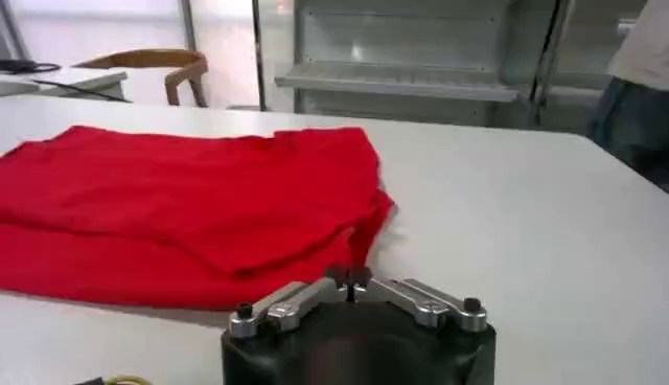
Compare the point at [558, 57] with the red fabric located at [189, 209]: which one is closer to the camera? red fabric located at [189, 209]
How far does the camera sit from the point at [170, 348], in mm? 218
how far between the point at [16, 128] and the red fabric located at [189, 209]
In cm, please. 48
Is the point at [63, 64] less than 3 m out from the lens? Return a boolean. true
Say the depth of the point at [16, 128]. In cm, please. 58
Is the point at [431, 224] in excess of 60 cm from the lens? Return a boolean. false
